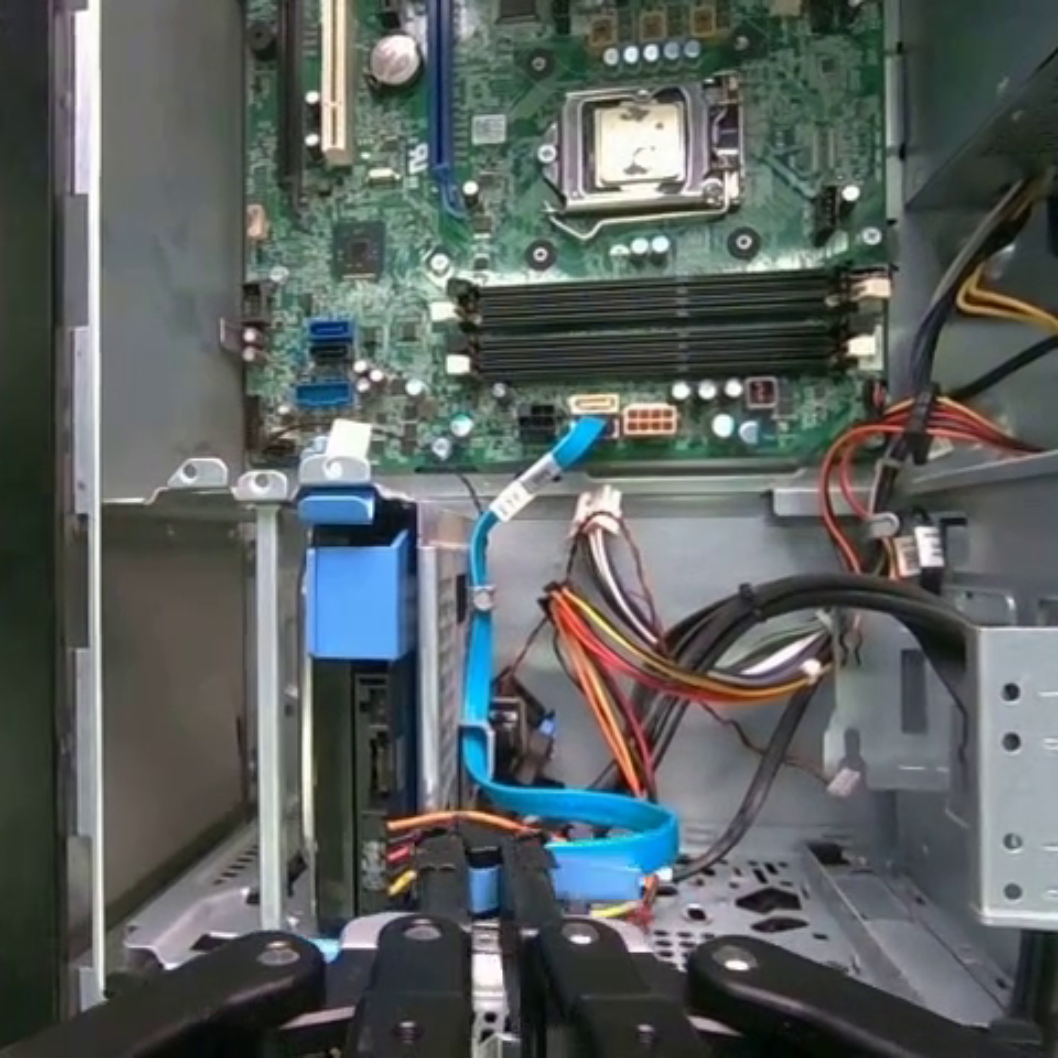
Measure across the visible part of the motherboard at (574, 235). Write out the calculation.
Real span ≈ 24.5 cm
Edge pixels: (245, 235), (887, 235)
Span in pixels = 887 - 245 = 642 px
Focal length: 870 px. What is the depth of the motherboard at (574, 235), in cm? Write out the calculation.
Distance = focal length · real span / span in pixels = 870 · 24.5 / 642 = 33.2 cm
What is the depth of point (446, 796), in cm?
23.1
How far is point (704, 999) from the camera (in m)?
0.107
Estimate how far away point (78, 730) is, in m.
0.208
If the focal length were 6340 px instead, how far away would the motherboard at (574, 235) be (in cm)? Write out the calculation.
Distance = focal length · real span / span in pixels = 6340 · 24.5 / 642 = 241.9 cm
